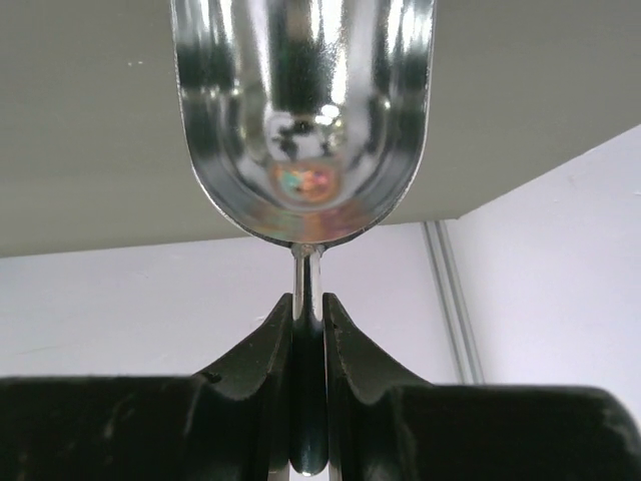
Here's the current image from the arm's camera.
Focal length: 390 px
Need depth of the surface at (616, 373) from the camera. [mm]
439 mm.
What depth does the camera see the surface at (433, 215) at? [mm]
621 mm.
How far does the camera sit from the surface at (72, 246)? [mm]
448 mm.
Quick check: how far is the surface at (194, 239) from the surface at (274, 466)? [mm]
474 mm.
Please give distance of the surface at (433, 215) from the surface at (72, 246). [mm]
498 mm.
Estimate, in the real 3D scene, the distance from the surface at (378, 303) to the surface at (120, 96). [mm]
497 mm.
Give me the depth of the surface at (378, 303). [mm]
634 mm.
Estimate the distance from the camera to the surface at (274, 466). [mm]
73 mm.
